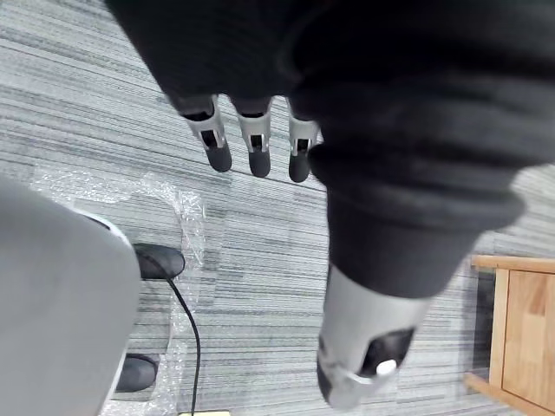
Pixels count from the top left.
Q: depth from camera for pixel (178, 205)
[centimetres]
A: approximately 56.8 cm
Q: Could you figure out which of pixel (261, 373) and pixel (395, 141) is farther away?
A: pixel (261, 373)
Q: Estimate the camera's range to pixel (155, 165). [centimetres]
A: approximately 56.0 cm
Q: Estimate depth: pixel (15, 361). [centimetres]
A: approximately 12.1 cm
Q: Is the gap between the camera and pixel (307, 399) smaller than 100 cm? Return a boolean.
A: true
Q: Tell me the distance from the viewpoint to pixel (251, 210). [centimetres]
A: approximately 62.4 cm
